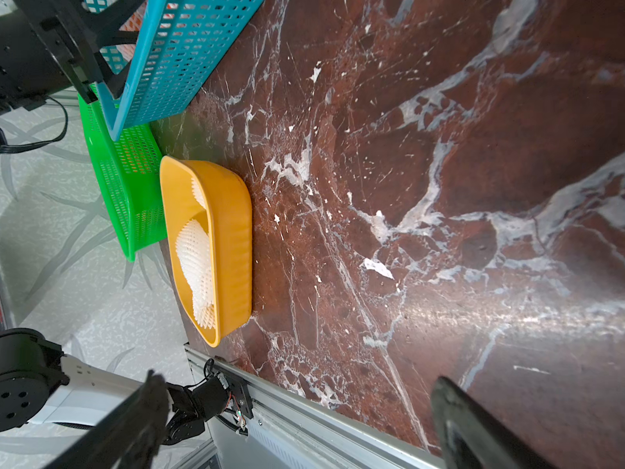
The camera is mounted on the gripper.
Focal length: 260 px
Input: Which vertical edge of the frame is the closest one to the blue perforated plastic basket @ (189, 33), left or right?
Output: Left.
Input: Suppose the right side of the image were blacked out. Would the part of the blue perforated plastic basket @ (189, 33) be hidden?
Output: No.
